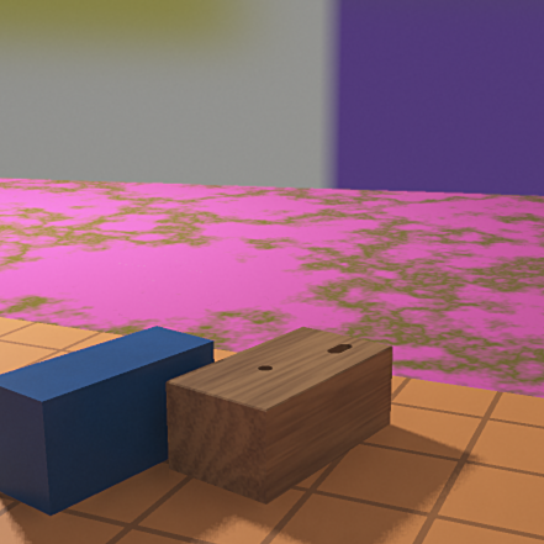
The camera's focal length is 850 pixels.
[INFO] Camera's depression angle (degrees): 14
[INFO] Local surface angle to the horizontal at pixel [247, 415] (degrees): 90
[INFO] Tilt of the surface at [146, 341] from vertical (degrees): 90
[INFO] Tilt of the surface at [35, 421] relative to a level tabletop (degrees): 90
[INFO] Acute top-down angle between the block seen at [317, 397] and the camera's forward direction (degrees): 38
